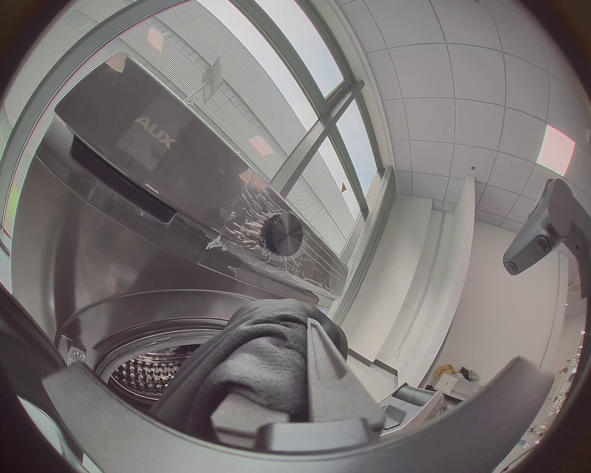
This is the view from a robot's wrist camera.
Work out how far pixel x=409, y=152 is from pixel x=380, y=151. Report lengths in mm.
approx. 425 mm

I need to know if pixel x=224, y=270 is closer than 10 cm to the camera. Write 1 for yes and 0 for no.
0

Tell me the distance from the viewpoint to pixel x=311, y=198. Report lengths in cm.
approx. 136.2 cm

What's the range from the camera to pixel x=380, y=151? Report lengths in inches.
approx. 80.1 in

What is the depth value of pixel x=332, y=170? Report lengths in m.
approx. 1.450 m

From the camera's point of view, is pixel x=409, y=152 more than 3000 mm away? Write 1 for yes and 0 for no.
0

